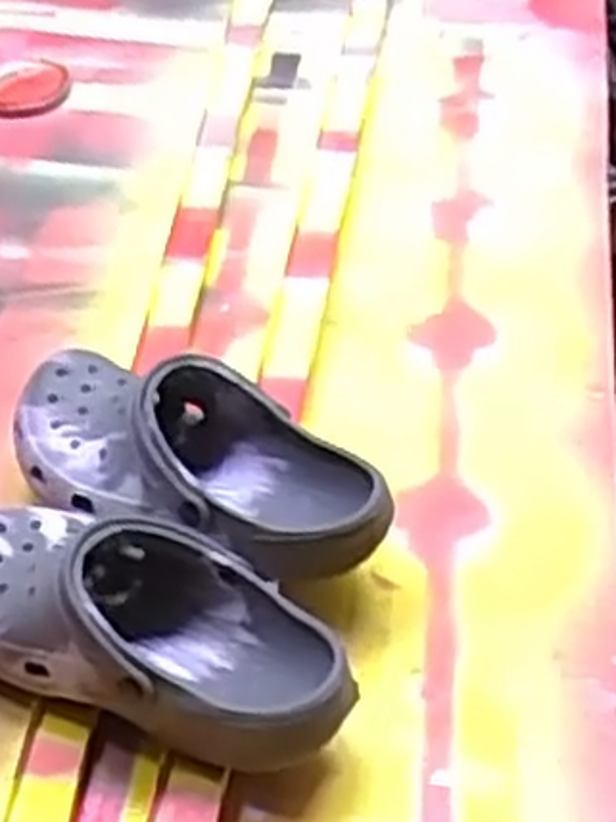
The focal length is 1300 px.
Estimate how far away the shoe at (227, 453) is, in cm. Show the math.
Edges: (20, 395), (392, 520)
Actual span across the line of sight ≈ 26.3 cm
Span in the image = sqrt((392 - 20)^2 + (520 - 395)^2) = 392 px
Depth = focal length * actual span / span in the image = 1300 * 26.3 / 392 = 87.2 cm
